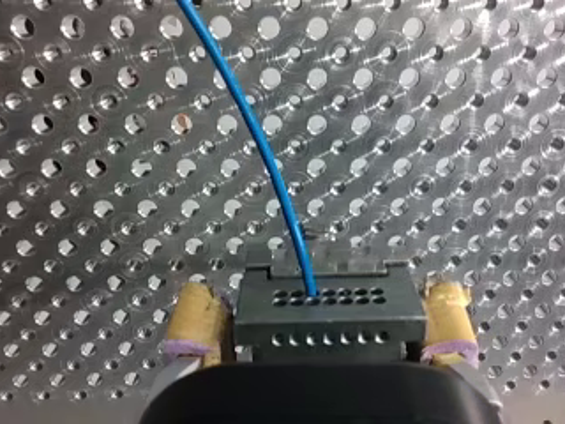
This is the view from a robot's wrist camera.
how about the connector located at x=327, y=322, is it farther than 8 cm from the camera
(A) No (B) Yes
(B)
